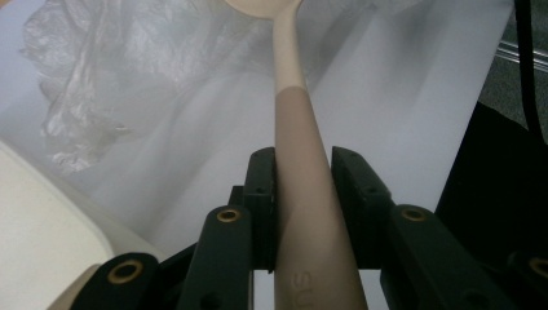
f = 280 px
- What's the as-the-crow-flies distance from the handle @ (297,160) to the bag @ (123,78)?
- 24 cm.
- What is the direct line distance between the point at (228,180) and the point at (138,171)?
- 7 cm.
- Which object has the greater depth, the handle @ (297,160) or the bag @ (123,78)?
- The bag.
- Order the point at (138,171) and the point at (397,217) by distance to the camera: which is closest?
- The point at (397,217).
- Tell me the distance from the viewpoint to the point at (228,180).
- 21 cm.
